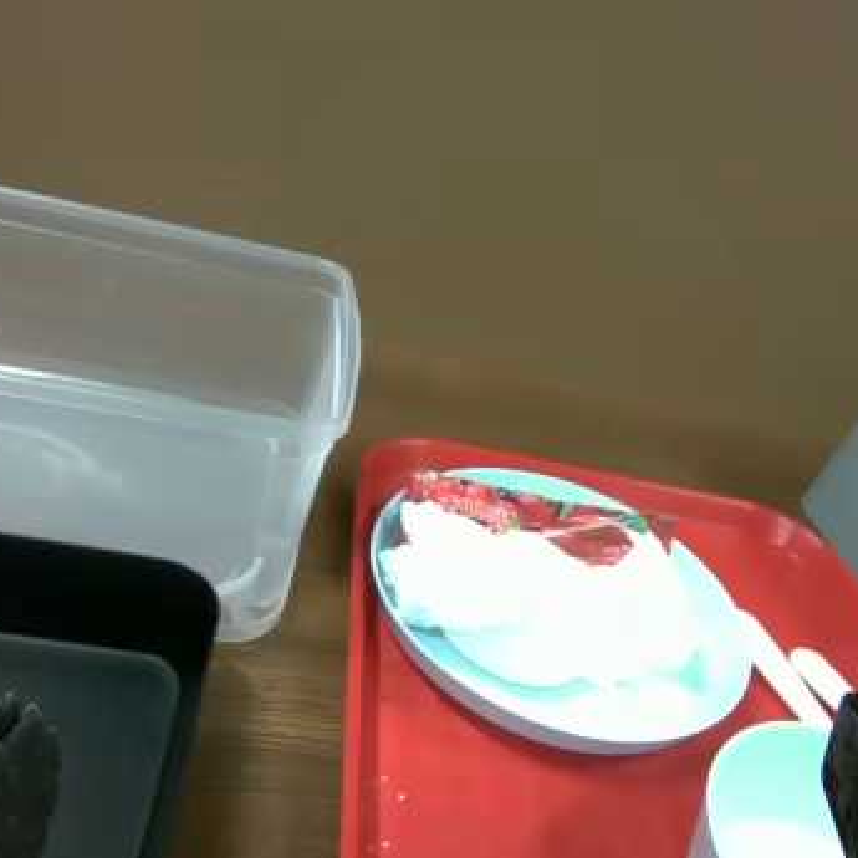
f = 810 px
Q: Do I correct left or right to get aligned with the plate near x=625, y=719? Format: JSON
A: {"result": "right"}
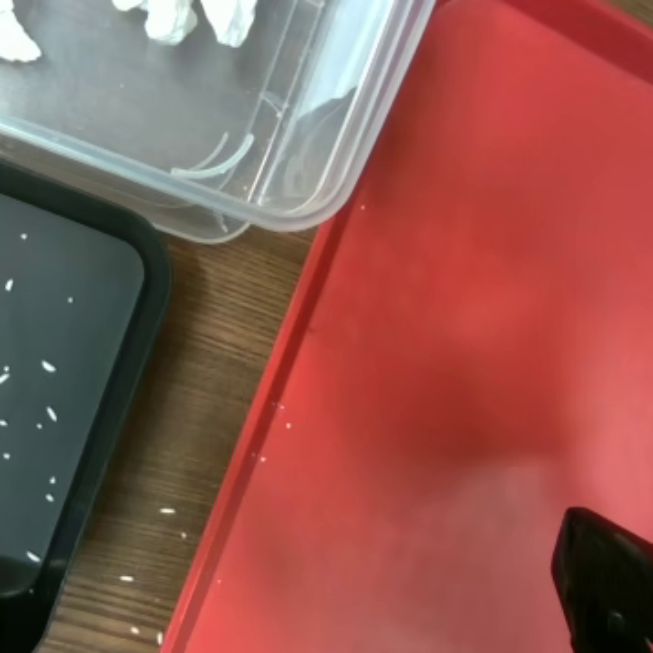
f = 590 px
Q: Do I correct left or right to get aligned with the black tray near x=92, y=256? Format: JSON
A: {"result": "left"}
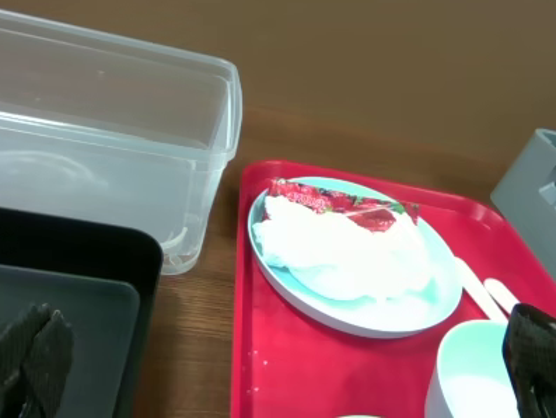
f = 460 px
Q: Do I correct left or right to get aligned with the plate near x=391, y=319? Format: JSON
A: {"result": "right"}
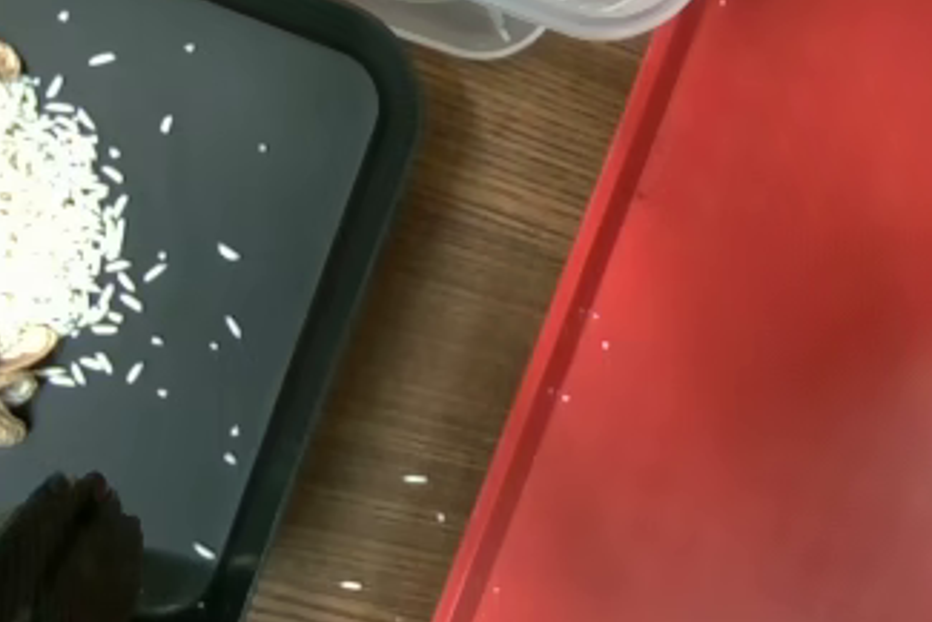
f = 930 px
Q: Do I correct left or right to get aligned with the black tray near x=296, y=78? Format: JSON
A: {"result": "left"}
